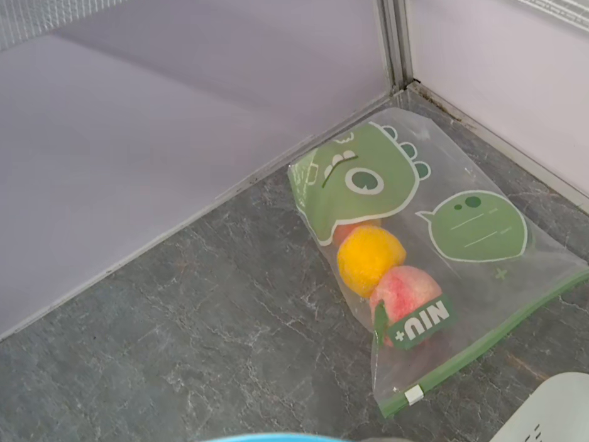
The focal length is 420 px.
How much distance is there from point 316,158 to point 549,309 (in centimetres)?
31.1

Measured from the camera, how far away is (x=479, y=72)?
54.1 cm

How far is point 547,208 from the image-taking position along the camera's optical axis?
46.3cm

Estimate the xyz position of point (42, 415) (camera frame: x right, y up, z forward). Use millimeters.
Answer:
(-253, -194, 527)

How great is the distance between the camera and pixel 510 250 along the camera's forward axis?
406 millimetres

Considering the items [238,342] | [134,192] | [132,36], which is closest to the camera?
[238,342]

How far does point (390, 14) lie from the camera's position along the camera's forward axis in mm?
630

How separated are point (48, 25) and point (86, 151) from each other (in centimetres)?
23.1

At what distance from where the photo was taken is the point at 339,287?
1.484ft

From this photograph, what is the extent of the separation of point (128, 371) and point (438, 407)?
0.342 m

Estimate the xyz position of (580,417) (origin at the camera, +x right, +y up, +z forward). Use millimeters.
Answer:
(208, -136, 261)

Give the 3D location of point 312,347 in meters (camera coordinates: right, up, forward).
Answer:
(0.023, -0.127, 0.461)

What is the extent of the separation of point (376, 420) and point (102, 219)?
43.5 cm

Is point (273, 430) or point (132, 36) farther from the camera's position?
point (132, 36)

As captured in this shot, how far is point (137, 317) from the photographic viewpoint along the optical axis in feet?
1.859

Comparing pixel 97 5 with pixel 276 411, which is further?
pixel 276 411

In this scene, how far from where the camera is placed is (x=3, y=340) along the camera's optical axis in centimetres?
61.4

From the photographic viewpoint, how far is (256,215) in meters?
0.608

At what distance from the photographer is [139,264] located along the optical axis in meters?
0.620

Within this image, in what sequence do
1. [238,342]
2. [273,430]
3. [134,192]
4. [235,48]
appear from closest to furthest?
[273,430], [238,342], [235,48], [134,192]

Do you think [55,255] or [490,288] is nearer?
[490,288]

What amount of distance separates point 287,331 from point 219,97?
30.9 cm

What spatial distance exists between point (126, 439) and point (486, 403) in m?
0.360
